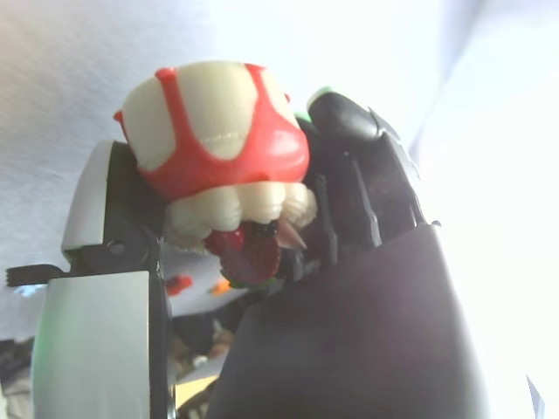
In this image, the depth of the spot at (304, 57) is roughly 187 mm.
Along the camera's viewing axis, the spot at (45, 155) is 156 mm out.
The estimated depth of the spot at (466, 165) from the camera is 374 mm.
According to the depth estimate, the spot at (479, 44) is 255 mm from the camera.
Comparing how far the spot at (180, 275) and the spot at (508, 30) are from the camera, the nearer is the spot at (508, 30).
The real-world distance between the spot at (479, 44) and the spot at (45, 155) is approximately 341 mm.
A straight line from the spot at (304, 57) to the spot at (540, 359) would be 601 mm long.
